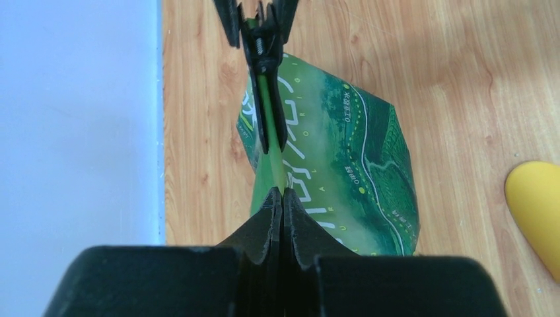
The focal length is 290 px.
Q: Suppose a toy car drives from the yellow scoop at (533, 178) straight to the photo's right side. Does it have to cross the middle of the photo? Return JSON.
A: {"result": "no"}
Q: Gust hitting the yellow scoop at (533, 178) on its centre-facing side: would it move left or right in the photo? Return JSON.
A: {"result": "right"}
